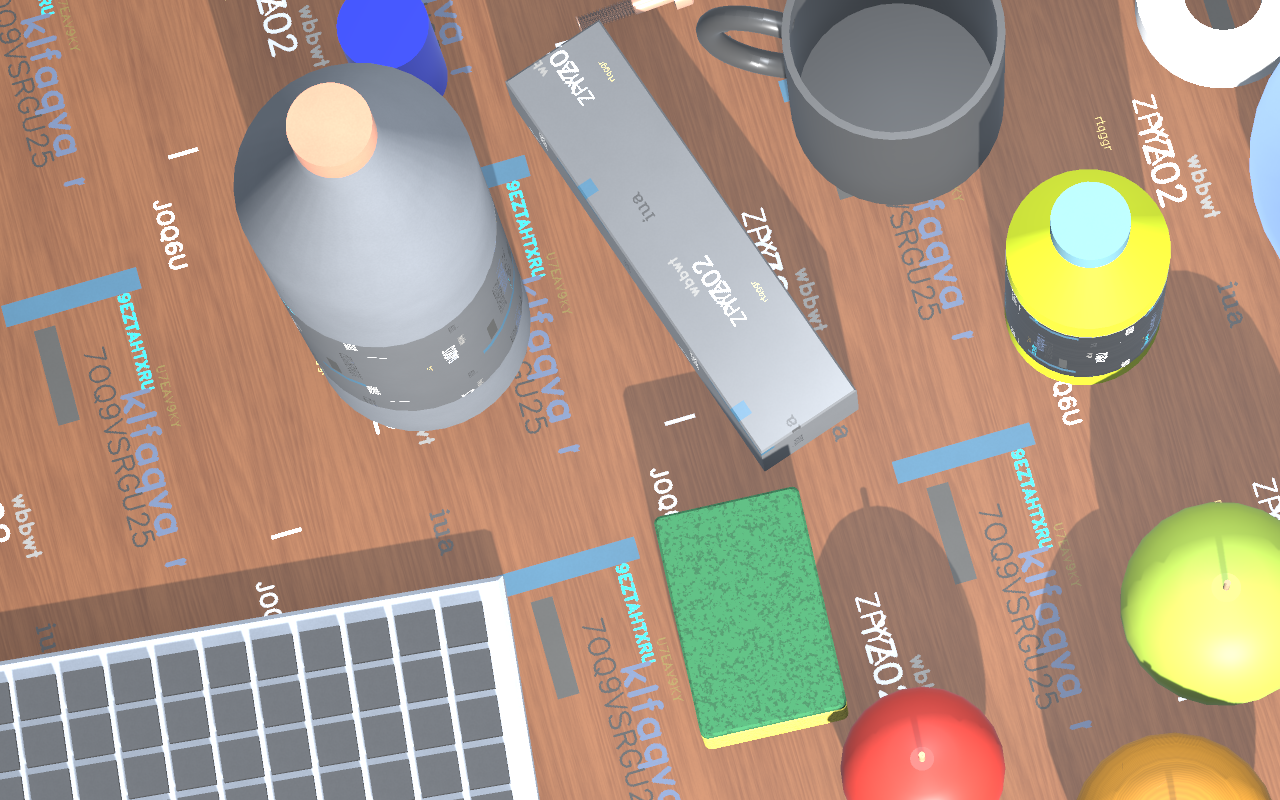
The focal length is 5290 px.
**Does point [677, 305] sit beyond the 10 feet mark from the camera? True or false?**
false

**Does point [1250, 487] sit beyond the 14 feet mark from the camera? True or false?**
false

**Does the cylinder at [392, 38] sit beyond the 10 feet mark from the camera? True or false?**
false

